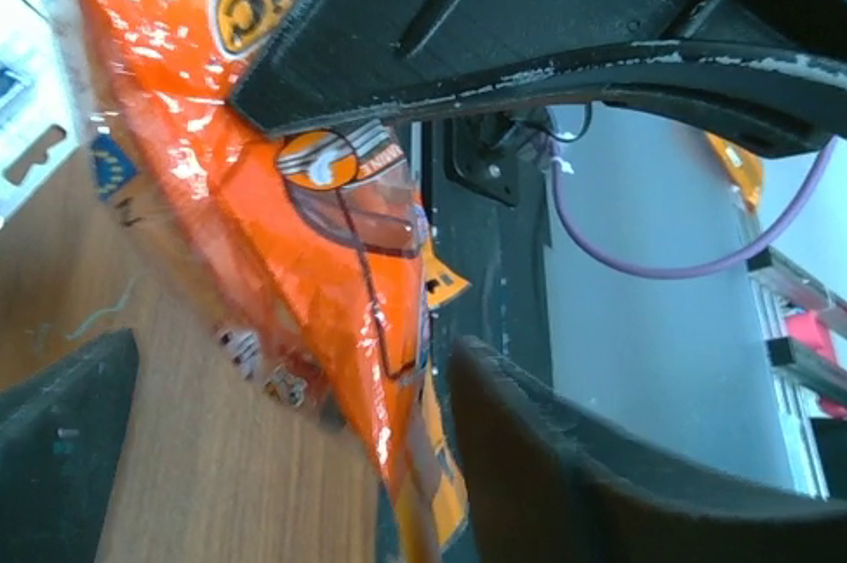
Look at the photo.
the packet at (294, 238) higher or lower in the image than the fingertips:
Higher.
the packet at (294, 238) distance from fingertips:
3.4 cm.
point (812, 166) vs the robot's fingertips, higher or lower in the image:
Higher.
